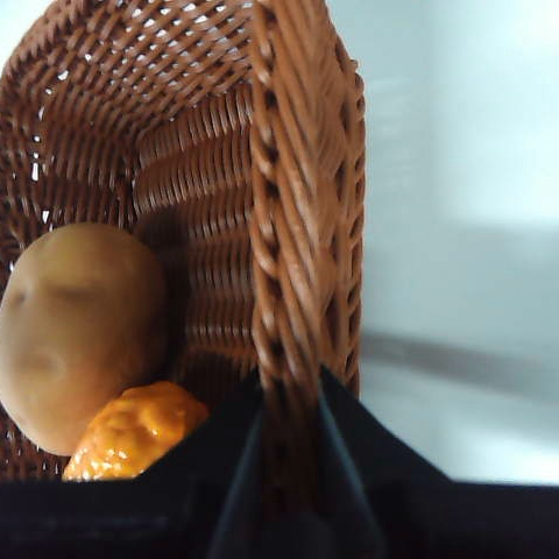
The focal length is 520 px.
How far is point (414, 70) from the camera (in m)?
0.203
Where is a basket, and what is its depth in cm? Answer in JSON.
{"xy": [304, 210], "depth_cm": 11.2}
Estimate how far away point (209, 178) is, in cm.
22.0
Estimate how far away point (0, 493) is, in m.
0.056
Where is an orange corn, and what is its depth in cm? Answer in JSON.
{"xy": [135, 431], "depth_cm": 17.4}
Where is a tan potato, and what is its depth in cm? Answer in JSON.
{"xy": [70, 326], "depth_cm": 18.9}
